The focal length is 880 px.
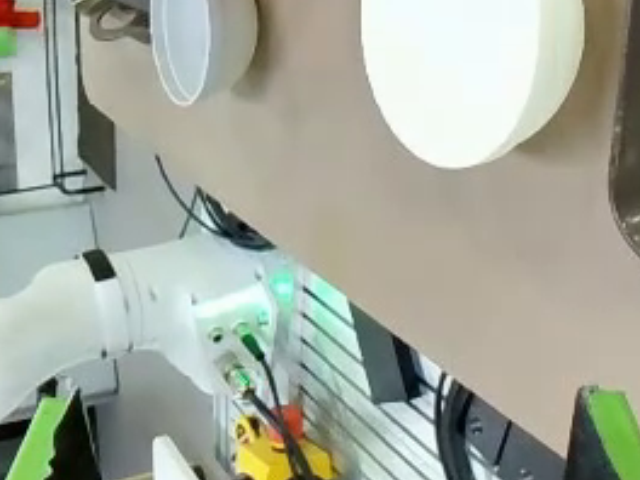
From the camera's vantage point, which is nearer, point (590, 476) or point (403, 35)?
point (590, 476)

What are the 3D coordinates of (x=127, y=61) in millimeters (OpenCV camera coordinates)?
(-189, -173, 836)

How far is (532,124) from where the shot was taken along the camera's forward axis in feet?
1.033

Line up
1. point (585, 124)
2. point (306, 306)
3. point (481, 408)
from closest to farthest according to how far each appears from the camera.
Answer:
point (585, 124) → point (481, 408) → point (306, 306)

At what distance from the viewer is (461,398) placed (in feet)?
2.249

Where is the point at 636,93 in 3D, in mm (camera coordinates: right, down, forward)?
(109, -49, 287)

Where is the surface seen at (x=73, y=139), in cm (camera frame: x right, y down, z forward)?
(-116.9, -46.7, 405.2)

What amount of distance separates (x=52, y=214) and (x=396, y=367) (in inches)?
144.27

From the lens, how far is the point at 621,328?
34.7 cm

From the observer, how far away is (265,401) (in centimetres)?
94.1

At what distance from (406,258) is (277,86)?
16.4 cm

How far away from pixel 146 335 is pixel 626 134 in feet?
2.297

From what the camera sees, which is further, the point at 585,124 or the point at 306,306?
the point at 306,306

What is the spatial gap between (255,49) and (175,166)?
20.4cm

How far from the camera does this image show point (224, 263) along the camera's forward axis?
36.91 inches

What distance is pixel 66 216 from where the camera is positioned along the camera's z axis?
4190 mm

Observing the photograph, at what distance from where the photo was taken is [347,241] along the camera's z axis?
52.5 cm

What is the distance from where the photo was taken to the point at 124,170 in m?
4.077

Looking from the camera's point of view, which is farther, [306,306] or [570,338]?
[306,306]

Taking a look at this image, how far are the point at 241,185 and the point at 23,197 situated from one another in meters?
3.656

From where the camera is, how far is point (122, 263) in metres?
0.926

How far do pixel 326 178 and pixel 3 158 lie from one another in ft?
12.152

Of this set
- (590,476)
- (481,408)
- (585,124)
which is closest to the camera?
(590,476)
